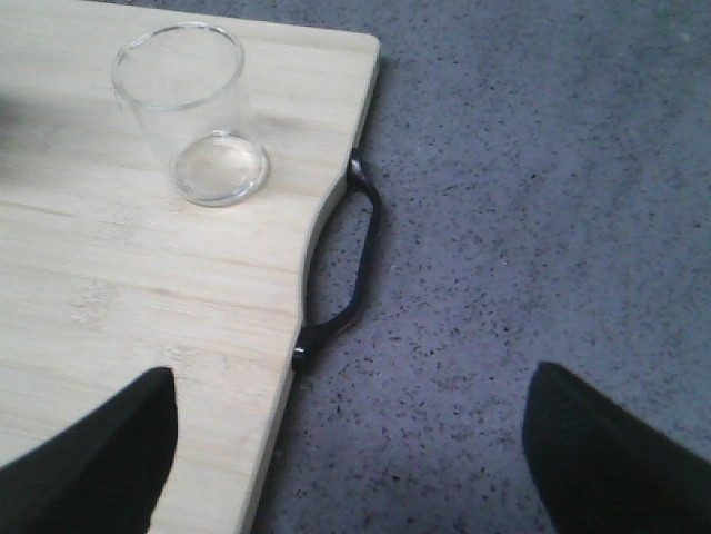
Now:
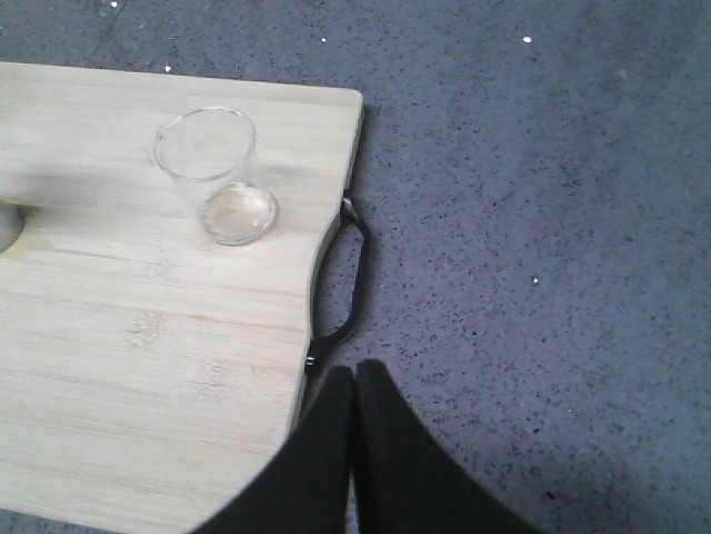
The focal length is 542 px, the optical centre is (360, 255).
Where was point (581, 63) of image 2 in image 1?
[635, 24]
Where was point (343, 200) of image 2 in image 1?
[351, 161]
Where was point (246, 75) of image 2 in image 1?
[242, 16]
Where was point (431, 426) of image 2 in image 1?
[450, 444]
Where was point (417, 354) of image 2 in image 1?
[433, 351]
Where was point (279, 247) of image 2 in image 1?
[268, 211]
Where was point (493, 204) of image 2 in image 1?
[532, 176]
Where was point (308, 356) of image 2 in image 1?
[296, 347]
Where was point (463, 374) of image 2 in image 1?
[492, 379]
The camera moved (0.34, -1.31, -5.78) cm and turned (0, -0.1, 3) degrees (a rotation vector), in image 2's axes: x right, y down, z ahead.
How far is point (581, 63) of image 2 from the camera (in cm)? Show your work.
Same point in image 1: (635, 24)
Lens distortion: small
With the camera's turn undone = (635, 24) rotated by (0, 0.1, -3) degrees = (624, 10)
Shift in y = 10 - 63 = -53 px
Pixels from centre = 10 - 255 = -245 px
Depth = (focal length * move down - pixels from centre * move ahead) / shift = (542 * (-1.31) - (-245) * (-5.78)) / (-53) = (-710.02 - 1416.1) / (-53) = -2126.12 / (-53) = 40.1 cm
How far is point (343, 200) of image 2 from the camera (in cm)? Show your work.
Same point in image 1: (351, 161)
Lens distortion: small
With the camera's turn undone = (351, 161) rotated by (0, 0.1, -3) degrees = (347, 162)
Shift in y = 162 - 200 = -38 px
Pixels from centre = 162 - 255 = -93 px
Depth = (focal length * move down - pixels from centre * move ahead) / shift = (542 * (-1.31) - (-93) * (-5.78)) / (-38) = (-710.02 - 537.54) / (-38) = -1247.56 / (-38) = 32.8 cm
